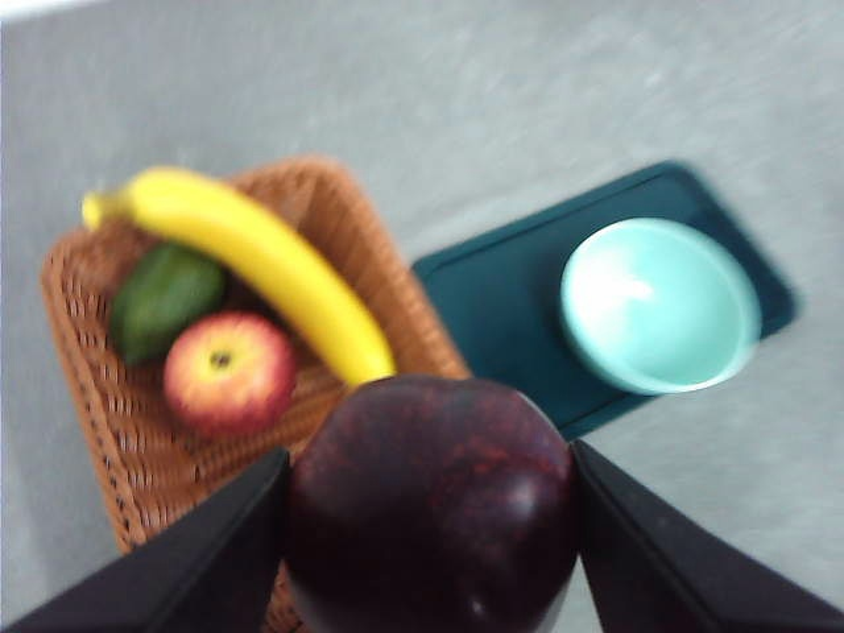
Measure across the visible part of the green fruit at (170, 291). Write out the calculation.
Real span ≈ 7.3 cm
Edge pixels: (114, 342), (208, 258)
Span in pixels = √((208 - 114)² + (342 - 258)²) = 126 px
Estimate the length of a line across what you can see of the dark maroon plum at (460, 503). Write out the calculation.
Real span ≈ 5.0 cm
Edge pixels: (288, 503), (574, 503)
Span in pixels = 574 - 288 = 286 px
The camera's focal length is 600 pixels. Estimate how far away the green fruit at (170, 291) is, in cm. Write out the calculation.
Depth = focal length × real span / span in pixels = 600 × 7.3 / 126 = 34.8 cm
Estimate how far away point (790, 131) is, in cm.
53.5
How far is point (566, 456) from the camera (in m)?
0.109
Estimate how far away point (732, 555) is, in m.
0.080
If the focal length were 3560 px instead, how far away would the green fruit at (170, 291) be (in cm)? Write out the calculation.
Depth = focal length × real span / span in pixels = 3560 × 7.3 / 126 = 206.3 cm
